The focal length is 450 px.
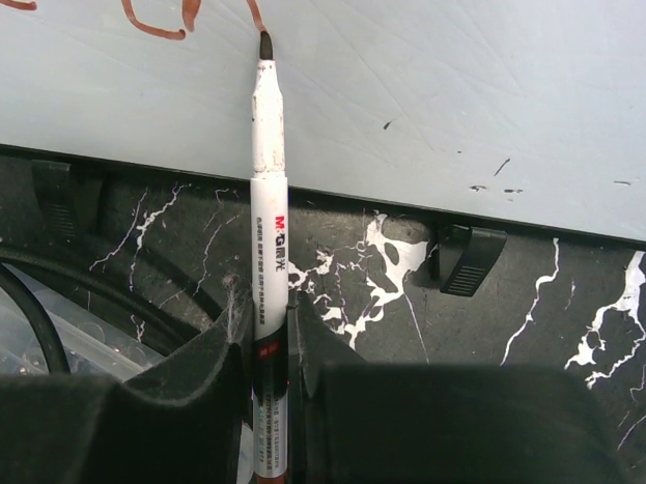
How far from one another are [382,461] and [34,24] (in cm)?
13.3

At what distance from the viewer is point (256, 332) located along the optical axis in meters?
0.12

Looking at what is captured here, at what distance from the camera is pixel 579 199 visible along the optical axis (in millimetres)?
158

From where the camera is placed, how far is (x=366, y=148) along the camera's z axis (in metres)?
0.14

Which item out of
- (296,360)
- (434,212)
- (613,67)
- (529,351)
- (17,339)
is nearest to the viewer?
(296,360)

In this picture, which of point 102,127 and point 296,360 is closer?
point 296,360

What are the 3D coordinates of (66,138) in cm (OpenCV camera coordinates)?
(-8.5, -3.4, 14.3)

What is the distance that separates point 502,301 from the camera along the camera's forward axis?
194 mm

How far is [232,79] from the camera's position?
12.3cm

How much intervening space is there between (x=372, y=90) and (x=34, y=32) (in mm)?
91

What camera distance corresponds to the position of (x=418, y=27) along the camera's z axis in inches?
4.26

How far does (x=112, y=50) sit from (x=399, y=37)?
7.5 centimetres

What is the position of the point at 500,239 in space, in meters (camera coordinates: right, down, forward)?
(0.060, -0.001, 0.156)

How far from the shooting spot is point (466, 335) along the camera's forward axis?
0.633ft

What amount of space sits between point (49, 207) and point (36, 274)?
0.04m

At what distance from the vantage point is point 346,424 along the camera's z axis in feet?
0.10

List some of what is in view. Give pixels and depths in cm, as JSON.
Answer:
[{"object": "marker", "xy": [270, 202], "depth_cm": 11.7}]

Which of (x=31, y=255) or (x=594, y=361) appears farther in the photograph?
(x=594, y=361)
